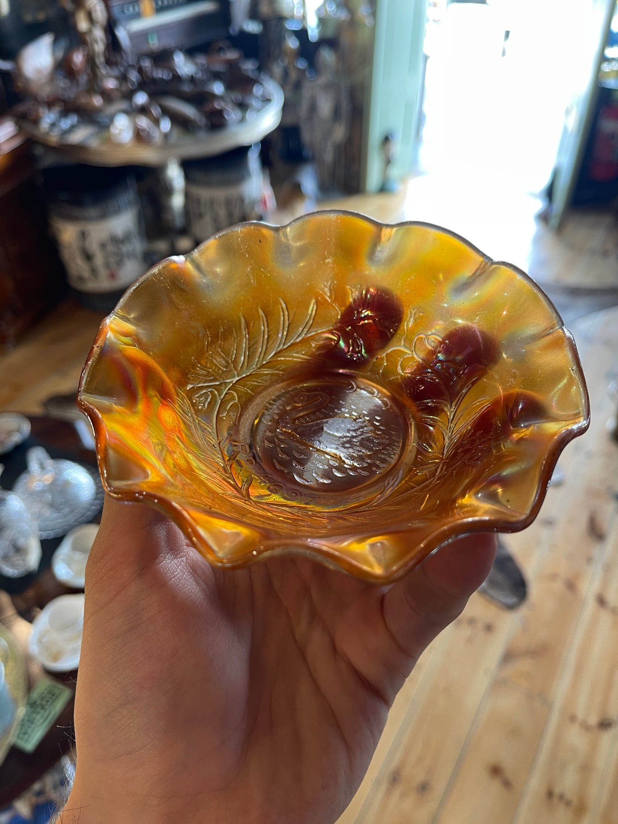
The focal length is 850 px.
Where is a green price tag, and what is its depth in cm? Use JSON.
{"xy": [41, 713], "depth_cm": 100.5}
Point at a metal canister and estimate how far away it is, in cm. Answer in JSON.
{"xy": [97, 230], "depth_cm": 192.9}
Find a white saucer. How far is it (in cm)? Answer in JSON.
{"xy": [58, 633], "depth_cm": 106.9}
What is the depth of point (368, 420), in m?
0.88
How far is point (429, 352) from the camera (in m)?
0.92
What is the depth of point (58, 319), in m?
2.14
